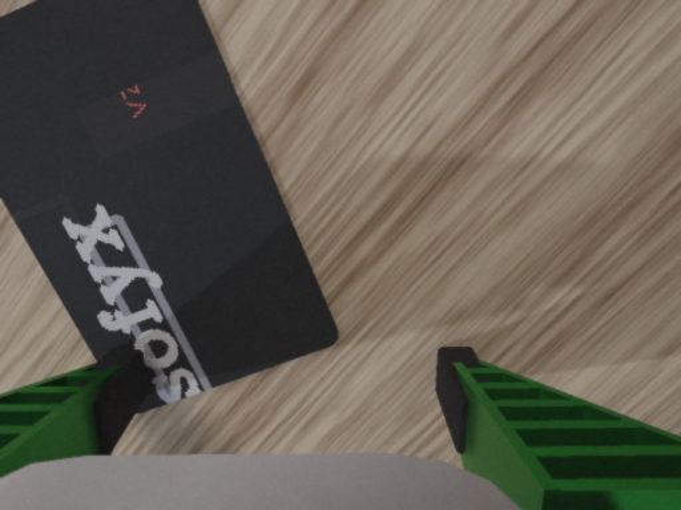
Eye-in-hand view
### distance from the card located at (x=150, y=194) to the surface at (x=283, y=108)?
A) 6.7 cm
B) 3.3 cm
B

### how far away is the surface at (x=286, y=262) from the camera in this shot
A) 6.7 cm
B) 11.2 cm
B

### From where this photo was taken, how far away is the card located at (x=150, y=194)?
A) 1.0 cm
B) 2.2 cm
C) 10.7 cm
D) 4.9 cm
C

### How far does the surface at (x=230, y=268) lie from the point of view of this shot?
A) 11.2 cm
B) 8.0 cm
A

